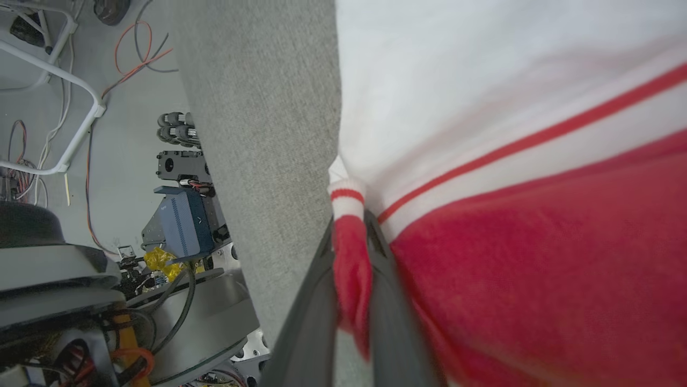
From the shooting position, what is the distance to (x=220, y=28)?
0.15 metres

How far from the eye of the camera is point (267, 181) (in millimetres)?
137
